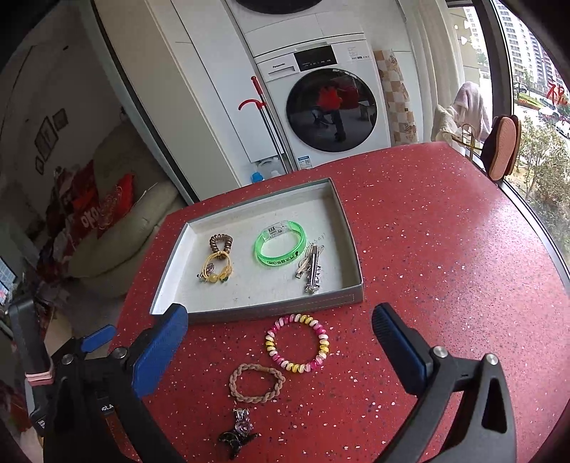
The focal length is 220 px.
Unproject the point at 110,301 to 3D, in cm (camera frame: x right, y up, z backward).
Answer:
(-134.2, -46.3, -132.7)

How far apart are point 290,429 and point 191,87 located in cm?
109.5

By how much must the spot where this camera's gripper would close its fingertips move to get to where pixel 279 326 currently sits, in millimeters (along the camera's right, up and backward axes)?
(-1, -57, -105)

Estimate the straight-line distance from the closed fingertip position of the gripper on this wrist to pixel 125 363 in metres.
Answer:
0.093

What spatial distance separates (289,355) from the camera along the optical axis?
0.211 metres

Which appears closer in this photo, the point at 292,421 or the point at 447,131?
the point at 292,421

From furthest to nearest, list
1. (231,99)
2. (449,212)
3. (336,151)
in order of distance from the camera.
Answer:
(336,151), (231,99), (449,212)

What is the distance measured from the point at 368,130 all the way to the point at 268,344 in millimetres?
1236

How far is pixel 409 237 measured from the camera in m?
0.255

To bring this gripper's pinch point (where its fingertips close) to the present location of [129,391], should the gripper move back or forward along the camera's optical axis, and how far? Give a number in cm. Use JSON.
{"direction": "back", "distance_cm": 8.5}

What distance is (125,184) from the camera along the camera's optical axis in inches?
46.41

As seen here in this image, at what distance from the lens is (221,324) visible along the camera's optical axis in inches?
10.50

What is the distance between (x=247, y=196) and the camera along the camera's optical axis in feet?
1.563

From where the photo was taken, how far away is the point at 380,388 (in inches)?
6.05

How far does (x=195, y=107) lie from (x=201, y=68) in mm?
349

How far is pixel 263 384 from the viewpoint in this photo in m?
0.195

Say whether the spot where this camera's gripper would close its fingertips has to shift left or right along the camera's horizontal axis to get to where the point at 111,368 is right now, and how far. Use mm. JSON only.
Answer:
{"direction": "left", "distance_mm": 62}

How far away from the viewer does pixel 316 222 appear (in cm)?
33.2

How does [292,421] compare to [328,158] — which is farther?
[328,158]

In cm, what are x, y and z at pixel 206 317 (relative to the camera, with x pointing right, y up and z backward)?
(-9.0, -9.2, -25.2)

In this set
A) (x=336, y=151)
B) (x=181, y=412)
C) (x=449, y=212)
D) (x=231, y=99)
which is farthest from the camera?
(x=336, y=151)

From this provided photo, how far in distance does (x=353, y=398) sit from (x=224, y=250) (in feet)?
0.881

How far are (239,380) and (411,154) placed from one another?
1.643 ft

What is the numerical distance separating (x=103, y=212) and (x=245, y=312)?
1506 millimetres

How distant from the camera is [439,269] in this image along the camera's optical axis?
0.207 metres

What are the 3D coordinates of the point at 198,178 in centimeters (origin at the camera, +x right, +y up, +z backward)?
(-41.7, 33.7, -105.2)
